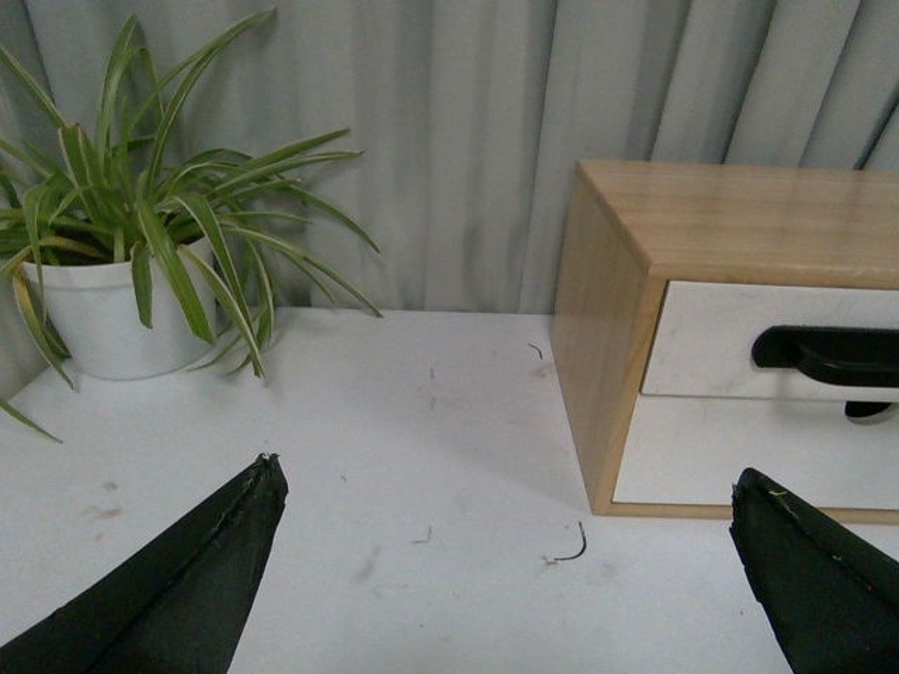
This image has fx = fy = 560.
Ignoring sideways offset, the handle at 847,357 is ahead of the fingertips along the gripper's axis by 20.4 cm.
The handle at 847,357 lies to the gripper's right.
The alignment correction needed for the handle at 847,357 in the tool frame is 22.8 cm right and 10.2 cm down.
